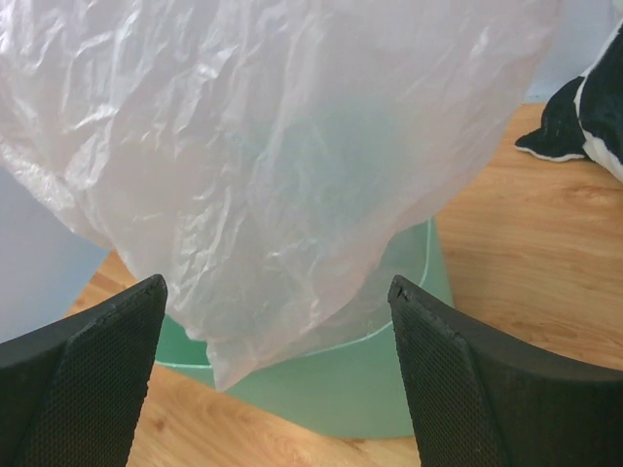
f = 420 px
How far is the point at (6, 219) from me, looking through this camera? 697 millimetres
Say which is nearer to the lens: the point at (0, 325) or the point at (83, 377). The point at (83, 377)
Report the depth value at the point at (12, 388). 66 millimetres
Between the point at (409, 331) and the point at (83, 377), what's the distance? 87 millimetres
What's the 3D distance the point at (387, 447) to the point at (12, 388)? 411 millimetres
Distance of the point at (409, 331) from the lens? 125 millimetres
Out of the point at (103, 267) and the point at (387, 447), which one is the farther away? The point at (103, 267)
